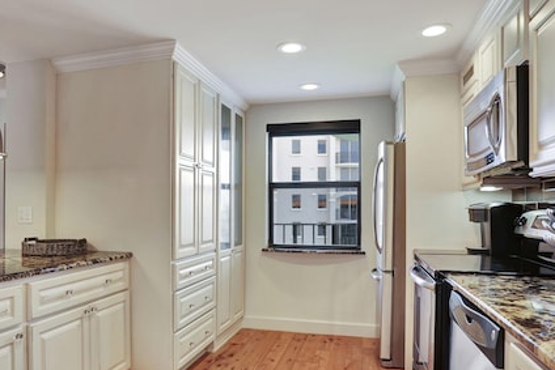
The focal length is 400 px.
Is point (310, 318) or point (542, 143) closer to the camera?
point (542, 143)

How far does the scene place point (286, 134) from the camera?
13.8ft

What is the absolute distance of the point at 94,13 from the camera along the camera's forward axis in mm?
2247

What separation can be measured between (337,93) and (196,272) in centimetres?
211

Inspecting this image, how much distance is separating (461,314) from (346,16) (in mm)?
1689

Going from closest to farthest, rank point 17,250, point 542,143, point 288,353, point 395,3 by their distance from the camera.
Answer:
point 542,143 → point 395,3 → point 17,250 → point 288,353

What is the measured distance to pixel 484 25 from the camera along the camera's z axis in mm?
2377

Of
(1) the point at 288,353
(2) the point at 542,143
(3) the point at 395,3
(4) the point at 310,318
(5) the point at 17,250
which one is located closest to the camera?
(2) the point at 542,143

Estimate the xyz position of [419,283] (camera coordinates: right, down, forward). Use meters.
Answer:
(0.74, 0.52, 2.12)

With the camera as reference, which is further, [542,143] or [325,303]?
[325,303]

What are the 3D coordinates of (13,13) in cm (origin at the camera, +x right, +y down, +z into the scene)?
(-146, -94, 220)

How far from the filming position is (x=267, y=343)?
3595 mm

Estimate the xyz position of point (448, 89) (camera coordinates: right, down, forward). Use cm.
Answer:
(123, -68, 306)

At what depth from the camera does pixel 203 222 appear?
3130mm

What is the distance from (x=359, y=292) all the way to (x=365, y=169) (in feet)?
3.90

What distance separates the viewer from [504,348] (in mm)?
1190

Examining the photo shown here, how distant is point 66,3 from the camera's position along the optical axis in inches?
83.5

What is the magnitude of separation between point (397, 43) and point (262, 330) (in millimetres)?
2849

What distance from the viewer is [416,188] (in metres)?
3.06

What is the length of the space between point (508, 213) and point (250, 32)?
187 centimetres

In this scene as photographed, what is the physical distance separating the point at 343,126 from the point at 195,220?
1.84 m

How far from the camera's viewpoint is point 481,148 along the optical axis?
2077 mm
